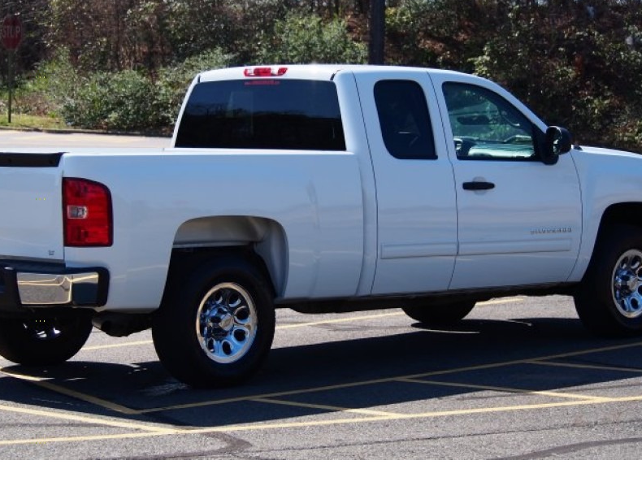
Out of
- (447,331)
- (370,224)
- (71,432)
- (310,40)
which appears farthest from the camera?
(310,40)

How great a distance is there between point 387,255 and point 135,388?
6.04 ft

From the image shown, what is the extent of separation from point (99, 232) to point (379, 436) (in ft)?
6.32

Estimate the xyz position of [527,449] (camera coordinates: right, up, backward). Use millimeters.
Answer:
(1033, -1043, -6400)

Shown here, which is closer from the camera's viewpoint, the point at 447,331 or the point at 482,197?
the point at 482,197

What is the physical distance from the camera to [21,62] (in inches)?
1661

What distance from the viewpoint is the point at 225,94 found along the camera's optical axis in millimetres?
9068

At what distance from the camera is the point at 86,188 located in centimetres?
704

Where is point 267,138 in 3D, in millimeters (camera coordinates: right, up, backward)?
(-368, 709, -8759)

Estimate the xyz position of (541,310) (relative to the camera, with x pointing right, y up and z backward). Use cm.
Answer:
(198, -62, -1144)

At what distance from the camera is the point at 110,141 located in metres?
29.3

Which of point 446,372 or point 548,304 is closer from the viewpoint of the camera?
point 446,372

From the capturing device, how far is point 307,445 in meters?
6.44

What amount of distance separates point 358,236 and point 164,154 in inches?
58.2

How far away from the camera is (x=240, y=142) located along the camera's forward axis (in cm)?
895

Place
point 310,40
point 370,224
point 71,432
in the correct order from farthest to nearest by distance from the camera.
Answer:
point 310,40, point 370,224, point 71,432

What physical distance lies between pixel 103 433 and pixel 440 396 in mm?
2139

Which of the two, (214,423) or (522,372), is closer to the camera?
(214,423)

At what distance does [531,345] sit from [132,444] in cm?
408

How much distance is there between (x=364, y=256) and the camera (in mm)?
8199

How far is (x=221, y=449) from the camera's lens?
630 centimetres

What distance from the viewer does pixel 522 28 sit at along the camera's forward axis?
30838mm

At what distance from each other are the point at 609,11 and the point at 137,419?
88.9ft
